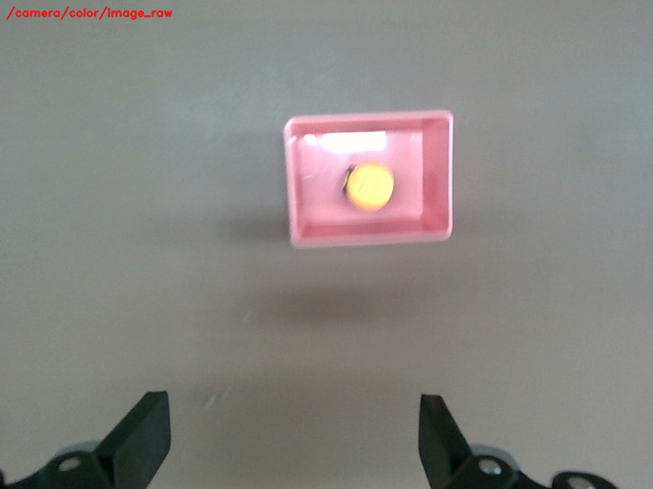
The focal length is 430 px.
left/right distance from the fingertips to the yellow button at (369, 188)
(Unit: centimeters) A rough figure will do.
5 right
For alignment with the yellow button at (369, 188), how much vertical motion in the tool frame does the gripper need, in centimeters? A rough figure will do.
9 up
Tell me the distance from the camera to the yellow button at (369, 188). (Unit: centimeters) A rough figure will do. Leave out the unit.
36
